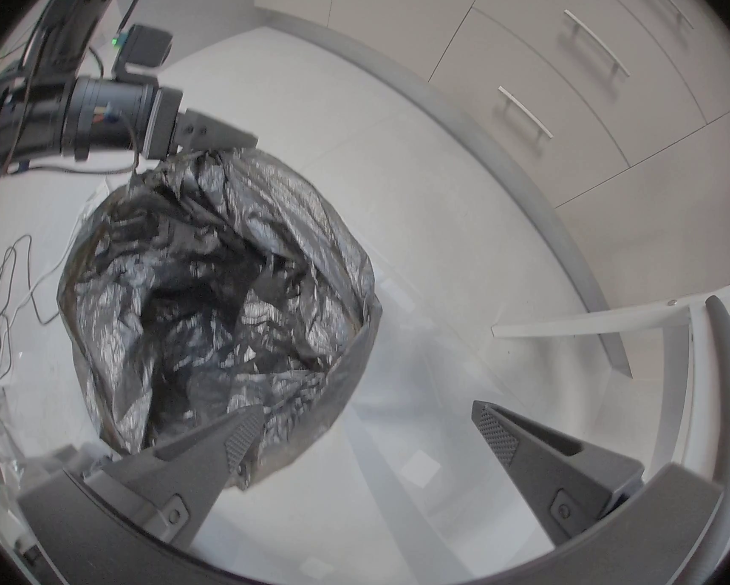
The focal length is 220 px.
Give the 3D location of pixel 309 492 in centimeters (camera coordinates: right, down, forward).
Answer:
(-10.4, 36.9, 31.1)

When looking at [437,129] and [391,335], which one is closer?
[391,335]

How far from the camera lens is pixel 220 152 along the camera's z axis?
138 mm

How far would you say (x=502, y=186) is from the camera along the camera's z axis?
1.819ft

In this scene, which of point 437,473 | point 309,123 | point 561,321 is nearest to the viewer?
point 561,321

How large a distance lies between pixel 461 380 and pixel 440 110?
2.330 ft

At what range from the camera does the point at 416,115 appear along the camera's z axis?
0.526m

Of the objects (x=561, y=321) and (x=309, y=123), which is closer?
(x=561, y=321)

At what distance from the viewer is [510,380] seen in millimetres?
447

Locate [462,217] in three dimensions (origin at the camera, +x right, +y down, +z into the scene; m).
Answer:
(0.233, -0.181, 0.489)

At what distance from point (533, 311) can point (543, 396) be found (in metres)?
0.242

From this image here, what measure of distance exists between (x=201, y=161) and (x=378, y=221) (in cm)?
34.0

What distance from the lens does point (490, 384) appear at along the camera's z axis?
1.422ft

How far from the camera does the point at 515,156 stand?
424 millimetres

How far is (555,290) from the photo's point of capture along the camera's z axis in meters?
0.540

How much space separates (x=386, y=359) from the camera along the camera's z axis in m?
0.392

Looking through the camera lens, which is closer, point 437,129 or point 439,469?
point 439,469

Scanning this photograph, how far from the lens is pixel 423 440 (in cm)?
38.0

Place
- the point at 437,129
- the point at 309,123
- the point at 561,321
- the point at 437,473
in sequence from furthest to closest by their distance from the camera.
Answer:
1. the point at 437,129
2. the point at 309,123
3. the point at 437,473
4. the point at 561,321

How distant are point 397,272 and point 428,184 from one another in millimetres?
241

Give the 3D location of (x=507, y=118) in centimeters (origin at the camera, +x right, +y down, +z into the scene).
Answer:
(32.5, -39.7, 36.8)

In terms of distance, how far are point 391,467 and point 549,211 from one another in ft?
2.473

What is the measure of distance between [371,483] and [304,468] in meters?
0.134
